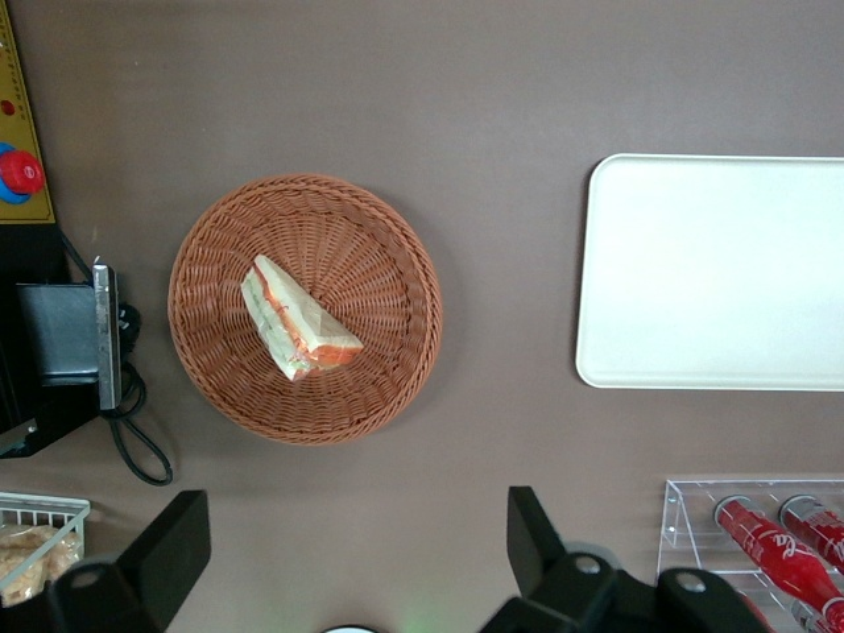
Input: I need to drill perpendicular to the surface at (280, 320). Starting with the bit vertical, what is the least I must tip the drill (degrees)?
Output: 42
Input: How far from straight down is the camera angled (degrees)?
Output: 12
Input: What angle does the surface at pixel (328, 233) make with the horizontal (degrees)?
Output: 2
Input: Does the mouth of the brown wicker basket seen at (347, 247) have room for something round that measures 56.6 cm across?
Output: no
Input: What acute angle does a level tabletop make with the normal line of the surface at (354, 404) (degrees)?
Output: 40
